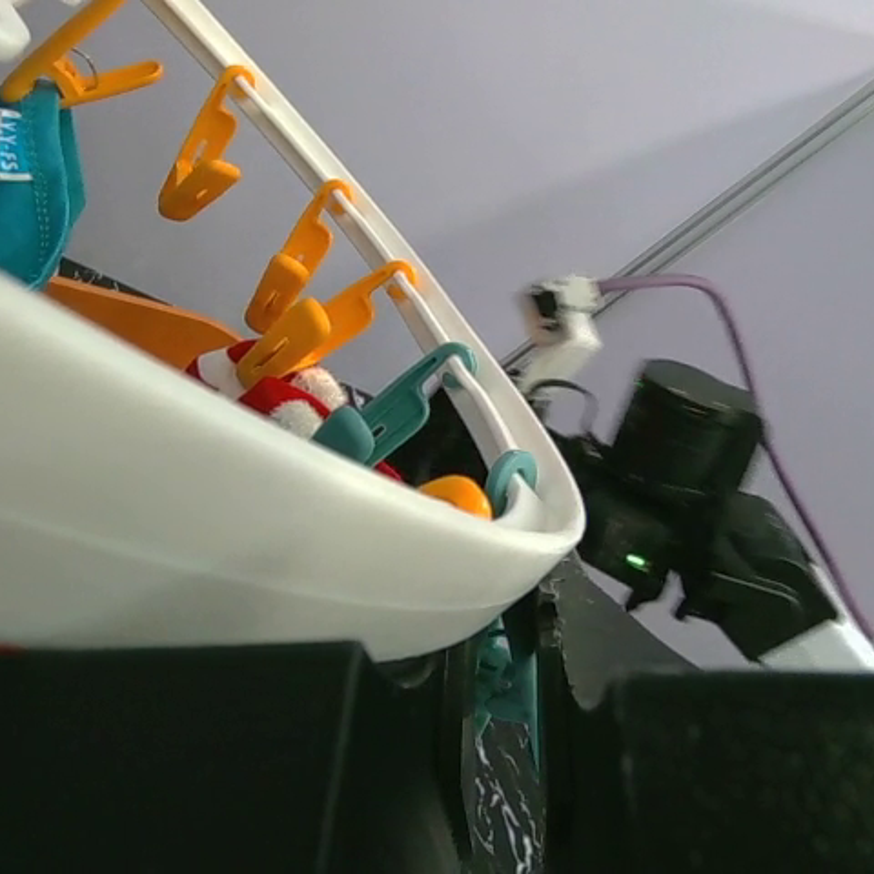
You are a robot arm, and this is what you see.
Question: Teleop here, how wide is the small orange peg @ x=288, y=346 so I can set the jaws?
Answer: 0.5 inches.

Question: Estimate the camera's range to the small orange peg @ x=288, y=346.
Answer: 8.1 inches.

